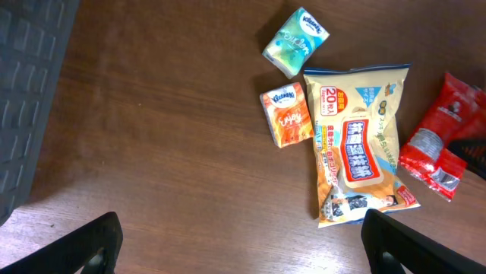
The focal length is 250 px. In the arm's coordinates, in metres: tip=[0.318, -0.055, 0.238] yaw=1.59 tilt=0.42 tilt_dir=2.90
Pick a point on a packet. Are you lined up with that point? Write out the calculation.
Packet: pixel (301, 35)
Where the gripper would land: (223, 151)
Gap right in the image ≈ 0.095 m
Gap up in the image ≈ 0.150 m
Image right, in the arm's axes = (cos(yaw), sin(yaw)) = (cos(1.59), sin(1.59)) = (-0.019, 1.000)
Image up, in the arm's axes = (-sin(yaw), cos(yaw)) = (-1.000, -0.019)
Move = gap right × image right + gap up × image up = 0.095 × (-0.019, 1.000) + 0.150 × (-1.000, -0.019) = (-0.152, 0.092) m
New position = tip + move = (0.318, -0.055) + (-0.152, 0.092) = (0.166, 0.037) m
Length of the move = √((-0.152)² + 0.092²) = 0.178 m
Lined up (within 0.02 m)? 0.178 ≥ 0.02, so no
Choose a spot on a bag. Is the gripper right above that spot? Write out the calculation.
Bag: pixel (355, 96)
Where the gripper would land: (223, 151)
Gap right in the image ≈ 0.170 m
Gap up in the image ≈ 0.077 m
Image right, in the arm's axes = (cos(yaw), sin(yaw)) = (cos(1.59), sin(1.59)) = (-0.019, 1.000)
Image up, in the arm's axes = (-sin(yaw), cos(yaw)) = (-1.000, -0.019)
Move = gap right × image right + gap up × image up = 0.170 × (-0.019, 1.000) + 0.077 × (-1.000, -0.019) = (-0.080, 0.169) m
New position = tip + move = (0.318, -0.055) + (-0.080, 0.169) = (0.238, 0.114) m
Length of the move = √((-0.080)² + 0.169²) = 0.187 m
Lined up (within 0.02 m)? 0.187 ≥ 0.02, so no
